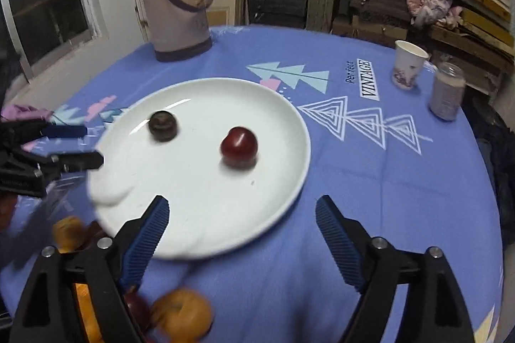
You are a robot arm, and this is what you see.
> For this image, determine the depth of the white plate.
~8.7in
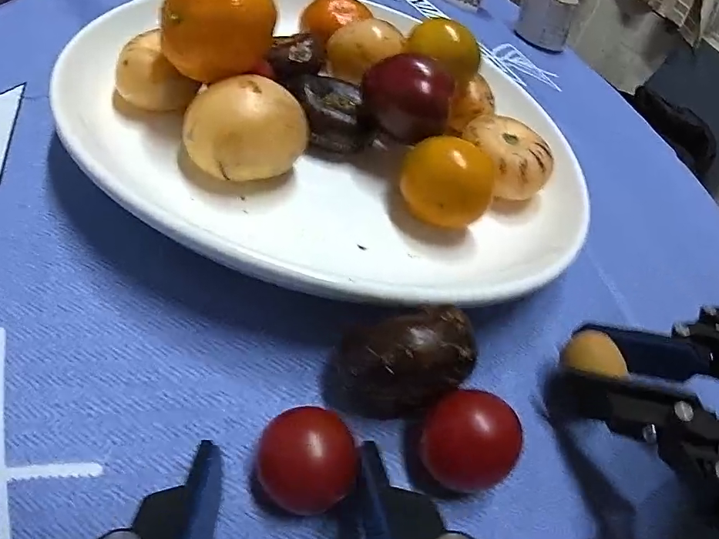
> For this image, determine the depth of the red tomato.
~4.4in
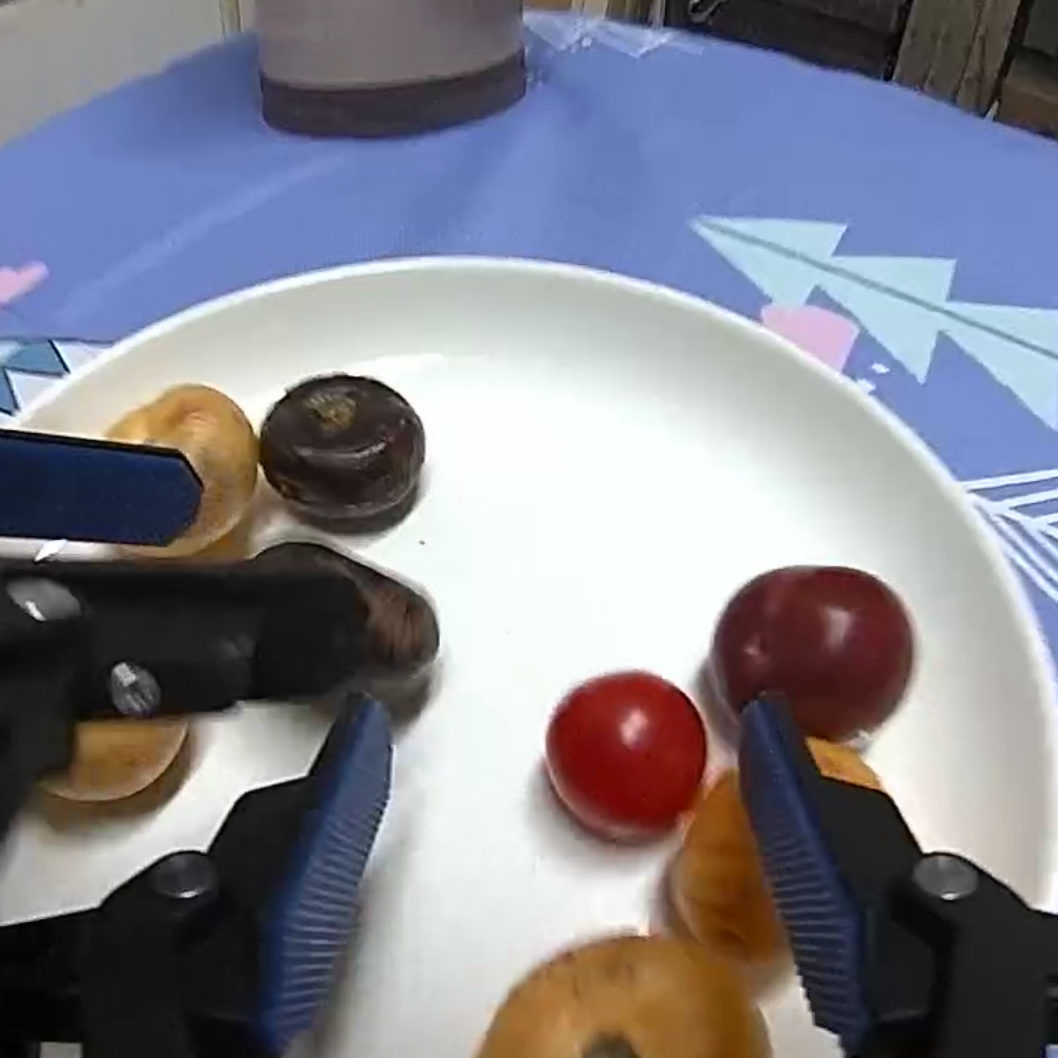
> For this image, determine the depth of the small red tomato.
~5.5in
